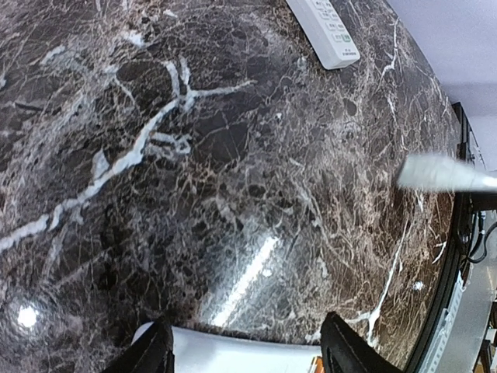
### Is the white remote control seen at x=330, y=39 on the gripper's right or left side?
right

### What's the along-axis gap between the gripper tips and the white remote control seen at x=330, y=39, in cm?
about 14.4cm

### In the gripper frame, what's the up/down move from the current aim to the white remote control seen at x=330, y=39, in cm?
11.9cm up

